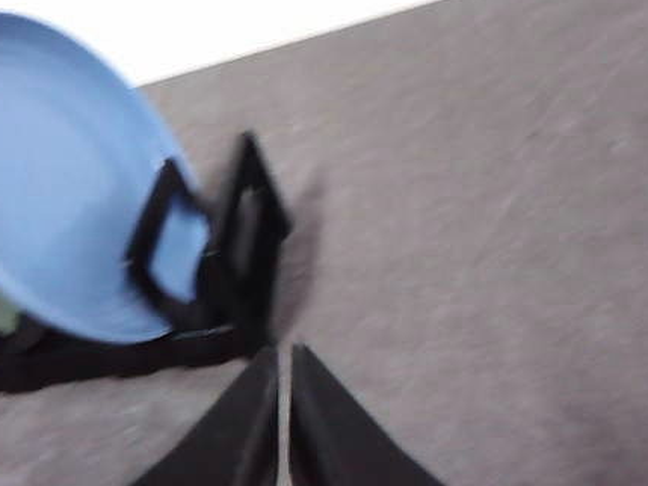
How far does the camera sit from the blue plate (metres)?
Looks like 0.374 m.
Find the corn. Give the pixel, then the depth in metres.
I can't tell, because I don't see any corn.
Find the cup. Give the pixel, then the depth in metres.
I can't tell, because I don't see any cup.
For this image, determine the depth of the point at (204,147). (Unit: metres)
0.583 m or so.
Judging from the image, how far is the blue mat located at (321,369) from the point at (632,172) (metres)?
This photo doesn't show any blue mat.
